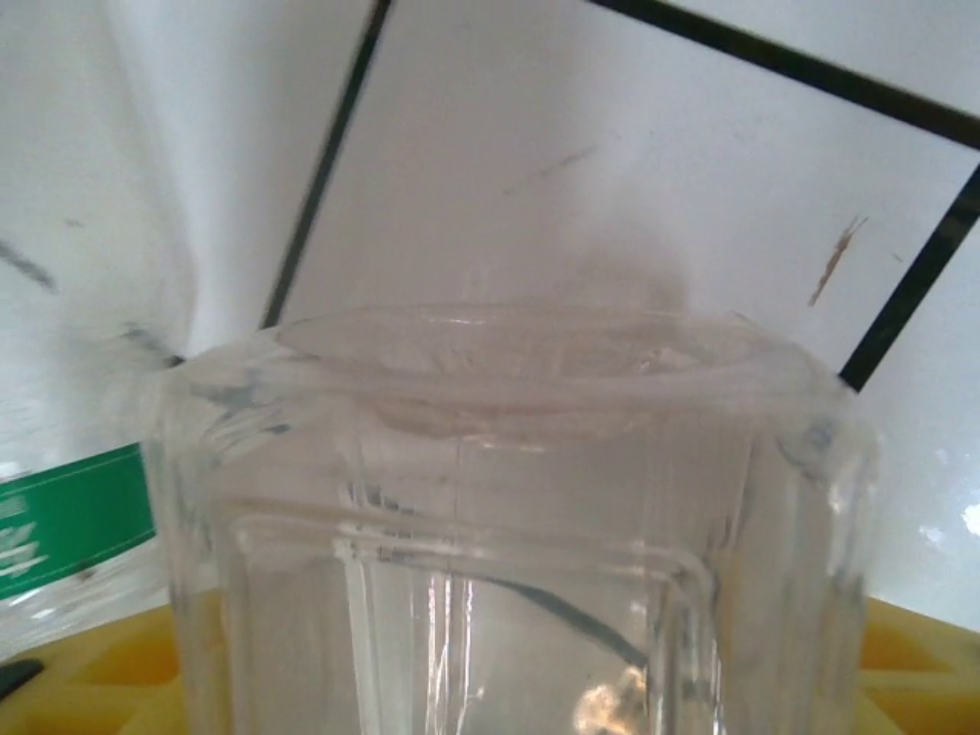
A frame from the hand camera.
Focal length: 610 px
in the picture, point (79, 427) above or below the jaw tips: above
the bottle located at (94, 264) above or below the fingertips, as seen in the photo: above
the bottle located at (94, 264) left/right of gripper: left
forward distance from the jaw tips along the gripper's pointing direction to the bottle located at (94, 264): 7.0 centimeters
